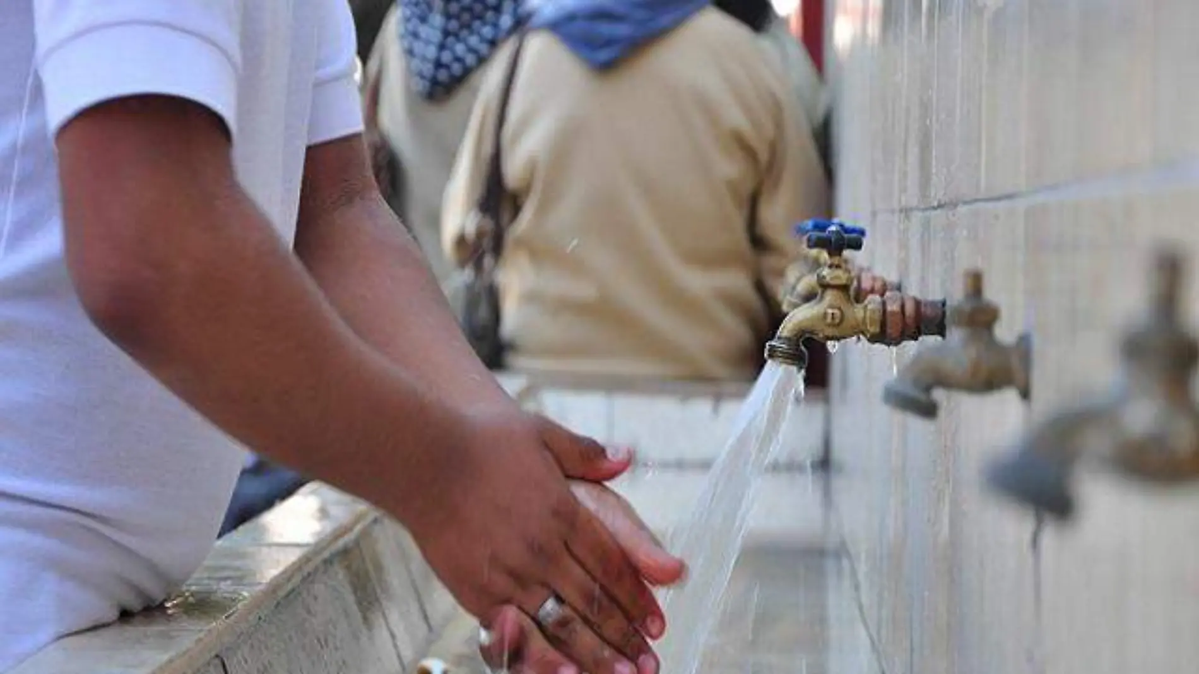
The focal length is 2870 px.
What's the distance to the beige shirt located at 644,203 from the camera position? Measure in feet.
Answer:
10.4 feet.
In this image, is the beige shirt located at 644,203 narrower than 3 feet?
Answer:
Yes.
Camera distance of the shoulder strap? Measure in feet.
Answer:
10.7 feet.
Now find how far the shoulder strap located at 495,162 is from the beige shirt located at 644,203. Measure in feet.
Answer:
0.6 feet.
